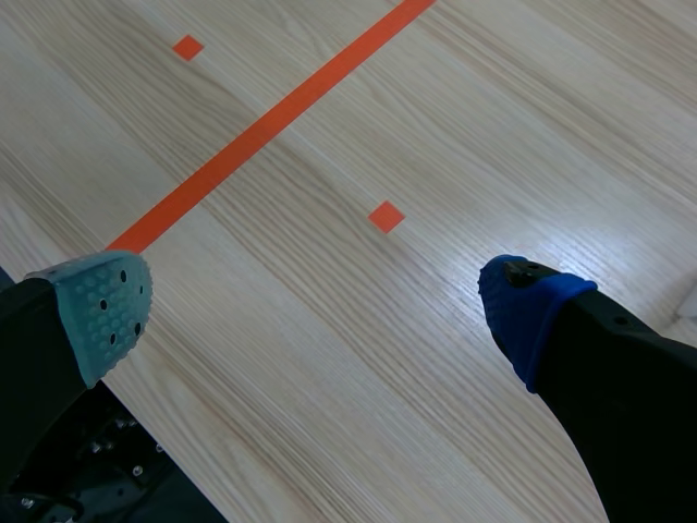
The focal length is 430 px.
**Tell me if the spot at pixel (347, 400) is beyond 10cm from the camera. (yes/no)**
Yes.

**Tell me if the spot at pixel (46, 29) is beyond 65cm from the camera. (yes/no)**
No.

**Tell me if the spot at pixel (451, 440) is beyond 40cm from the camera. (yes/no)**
No.

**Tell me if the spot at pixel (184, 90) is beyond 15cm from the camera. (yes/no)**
Yes.

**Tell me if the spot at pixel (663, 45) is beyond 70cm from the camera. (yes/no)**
No.

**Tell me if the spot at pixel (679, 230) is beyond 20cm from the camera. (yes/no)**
Yes.

